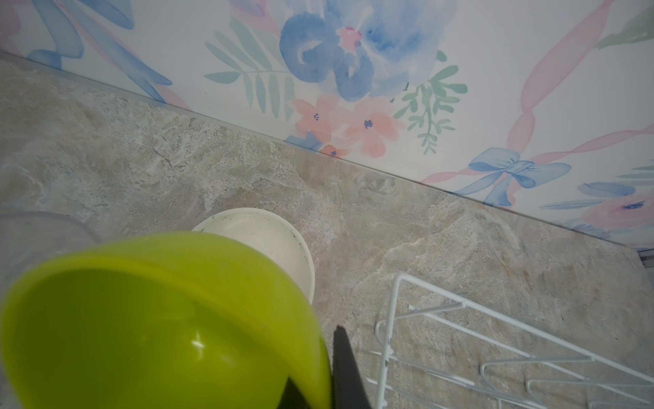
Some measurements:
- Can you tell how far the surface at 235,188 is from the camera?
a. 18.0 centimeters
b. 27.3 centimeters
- b. 27.3 centimeters
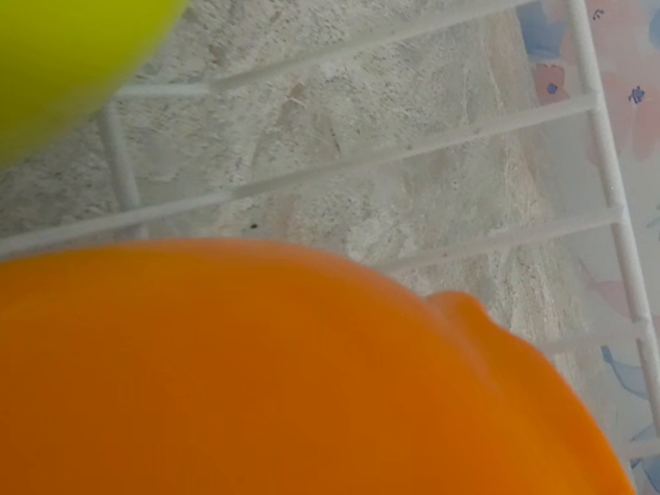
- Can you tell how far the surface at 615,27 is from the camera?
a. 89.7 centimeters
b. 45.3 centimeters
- b. 45.3 centimeters
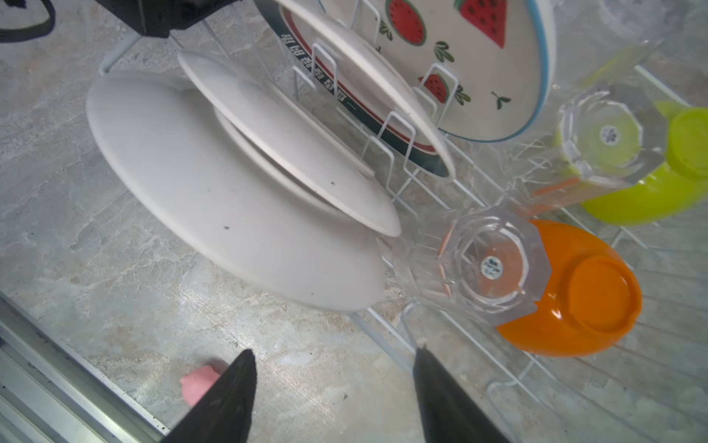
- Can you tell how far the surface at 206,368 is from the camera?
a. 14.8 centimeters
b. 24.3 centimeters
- b. 24.3 centimeters
